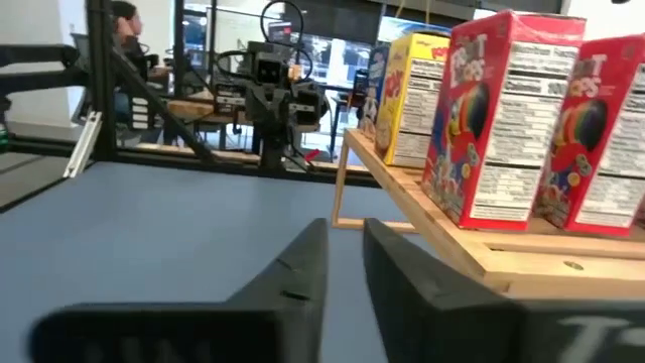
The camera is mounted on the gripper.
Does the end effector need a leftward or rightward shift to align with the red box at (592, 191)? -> Right
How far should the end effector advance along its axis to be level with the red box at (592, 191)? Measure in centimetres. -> 9.0 centimeters
